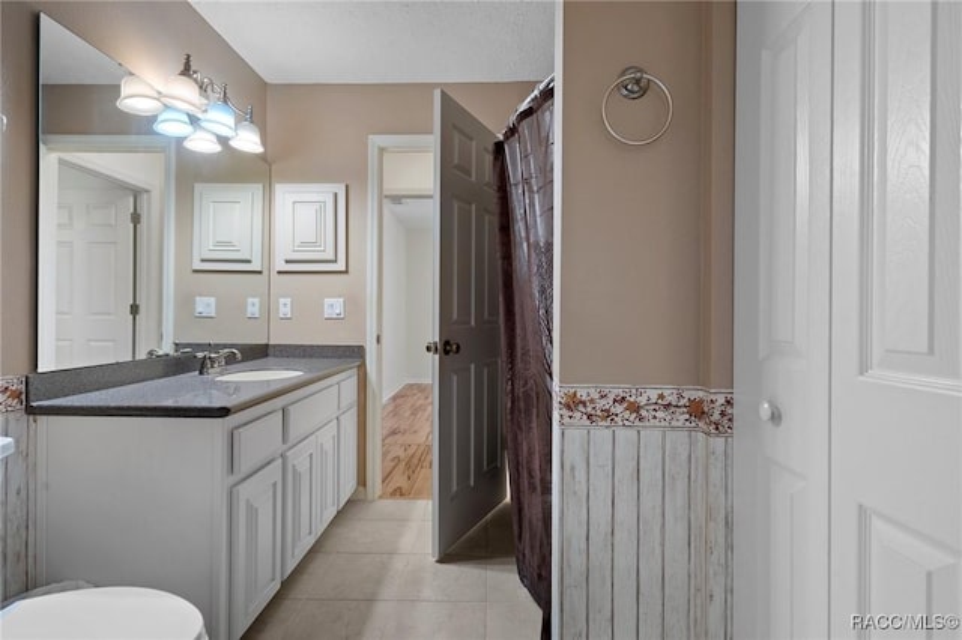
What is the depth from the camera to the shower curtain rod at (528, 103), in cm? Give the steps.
Opposite edges: (501, 135), (554, 86)
Physical size across the view ≈ 26.1 cm
Size in pixels = √((554 − 501)² + (135 − 86)²) = 72 px
Focal length ≈ 470 px
Depth = focal length × physical size ÷ size in pixels = 470 × 26.1 ÷ 72 = 170.4 cm
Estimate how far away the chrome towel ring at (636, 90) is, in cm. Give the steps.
Opposite edges: (636, 65), (636, 146)
Physical size across the view ≈ 19.9 cm
Size in pixels = 146 − 65 = 81 px
Depth = focal length × physical size ÷ size in pixels = 470 × 19.9 ÷ 81 = 115.5 cm
